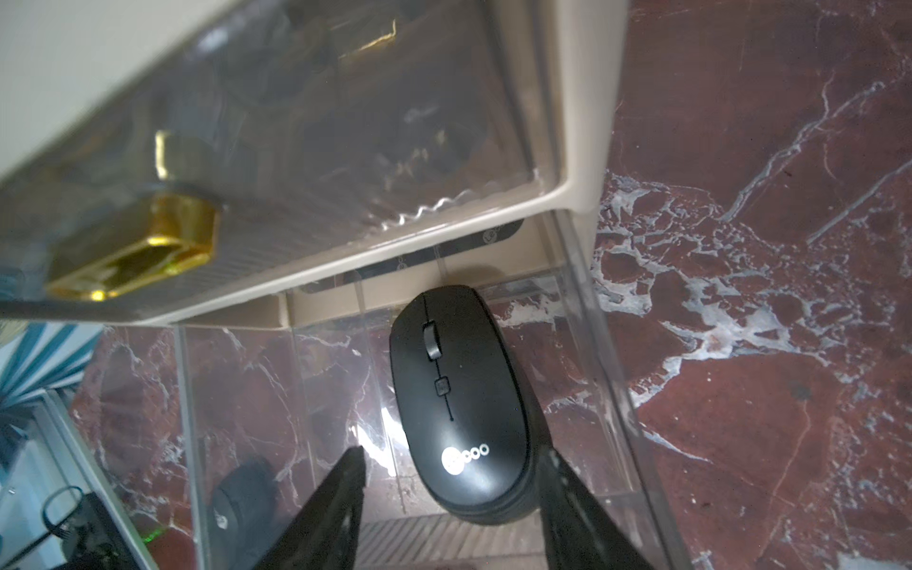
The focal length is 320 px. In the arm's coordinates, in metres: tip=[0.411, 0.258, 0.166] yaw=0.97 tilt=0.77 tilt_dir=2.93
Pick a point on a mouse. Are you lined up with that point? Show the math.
Mouse: pixel (470, 410)
Going straight down, the gripper lands at: (478, 439)
Error right in the image ≈ -0.003 m
Error up in the image ≈ 0.010 m
Image right, in the arm's axes = (cos(yaw), sin(yaw)) = (cos(0.97), sin(0.97)) = (0.565, 0.825)
Image up, in the arm's axes = (-sin(yaw), cos(yaw)) = (-0.825, 0.565)
Move = error right × image right + error up × image up = -0.003 × (0.565, 0.825) + 0.010 × (-0.825, 0.565) = (-0.010, 0.003) m
New position = tip + move = (0.411, 0.258) + (-0.010, 0.003) = (0.401, 0.261) m
Distance to move = √((-0.010)² + 0.003²) = 0.010 m
Lined up (within 0.02 m)? 0.010 < 0.02, so yes
